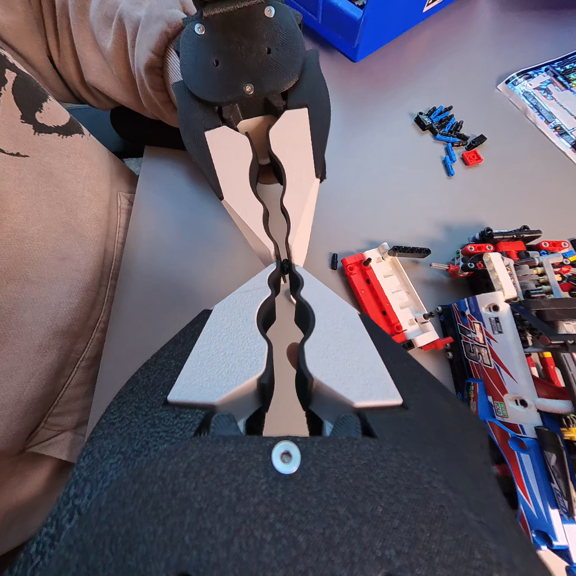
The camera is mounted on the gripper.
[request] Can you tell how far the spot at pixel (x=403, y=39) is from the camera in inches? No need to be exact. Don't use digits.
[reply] Thirteen inches.
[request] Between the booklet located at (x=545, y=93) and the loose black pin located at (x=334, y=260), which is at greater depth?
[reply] The booklet.
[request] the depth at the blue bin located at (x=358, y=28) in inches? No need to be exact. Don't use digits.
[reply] Eleven inches.
